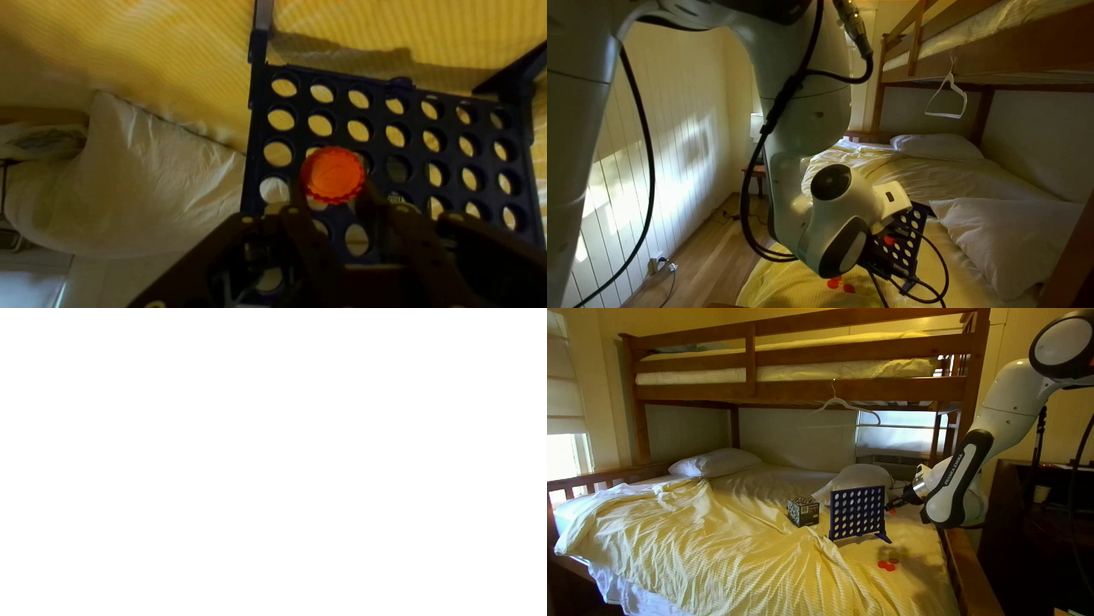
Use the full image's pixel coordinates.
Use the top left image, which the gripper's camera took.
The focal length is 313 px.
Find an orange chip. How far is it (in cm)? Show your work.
Pixel: (334, 173)
Edges: (300, 176), (365, 176)
Span in pixels = 365 - 300 = 65 px
Physical span ≈ 3.2 cm
Distance from the camera = focal length · physical span / span in pixels = 313 · 3.2 / 65 = 15.4 cm
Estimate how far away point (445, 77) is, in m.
0.319
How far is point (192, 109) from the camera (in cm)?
44.4
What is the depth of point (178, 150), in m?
0.477
